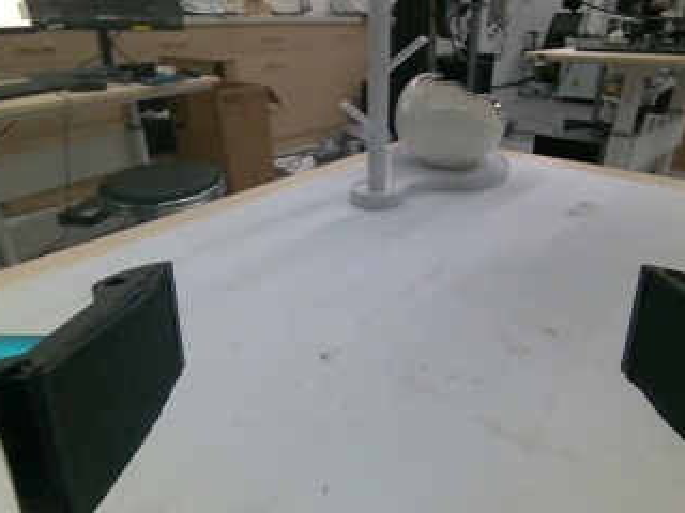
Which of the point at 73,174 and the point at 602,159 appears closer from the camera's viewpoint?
the point at 73,174

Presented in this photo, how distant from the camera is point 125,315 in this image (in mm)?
71

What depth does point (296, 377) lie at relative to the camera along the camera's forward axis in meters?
0.26

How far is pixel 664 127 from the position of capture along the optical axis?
2189mm

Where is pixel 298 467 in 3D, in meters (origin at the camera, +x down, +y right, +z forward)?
(0.093, -0.019, 0.205)

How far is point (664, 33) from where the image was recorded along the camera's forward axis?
2177mm

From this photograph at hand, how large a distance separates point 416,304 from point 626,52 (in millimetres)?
2302

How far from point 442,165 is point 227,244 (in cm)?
28.9

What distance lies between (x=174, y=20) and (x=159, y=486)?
1.91m

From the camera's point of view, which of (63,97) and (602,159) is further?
(602,159)

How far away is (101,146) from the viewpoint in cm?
173.6

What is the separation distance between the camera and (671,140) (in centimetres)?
229.9

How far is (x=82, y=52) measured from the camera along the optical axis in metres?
2.05

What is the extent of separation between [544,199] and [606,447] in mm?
349

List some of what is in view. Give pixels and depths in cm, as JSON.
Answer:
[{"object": "glossy white egg-shaped bowl", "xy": [448, 120], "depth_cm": 51.8}]

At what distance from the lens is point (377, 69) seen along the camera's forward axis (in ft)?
1.44

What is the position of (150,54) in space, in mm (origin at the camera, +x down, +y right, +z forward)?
(-979, -926, 2249)

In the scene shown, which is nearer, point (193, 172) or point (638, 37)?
point (193, 172)
